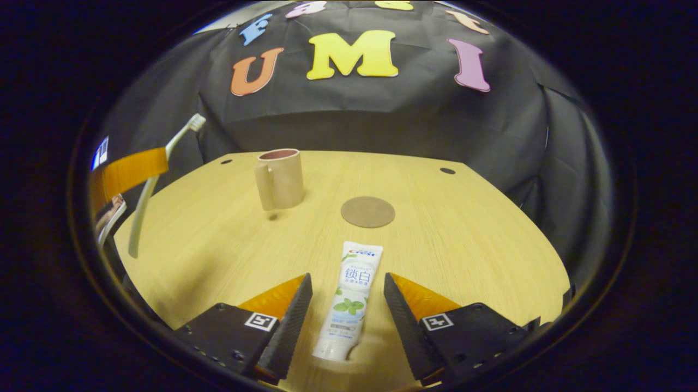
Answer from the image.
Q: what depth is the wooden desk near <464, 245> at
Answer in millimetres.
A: roughly 223 mm
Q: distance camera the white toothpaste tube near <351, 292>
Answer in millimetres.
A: roughly 148 mm
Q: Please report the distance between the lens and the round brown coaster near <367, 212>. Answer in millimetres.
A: roughly 303 mm
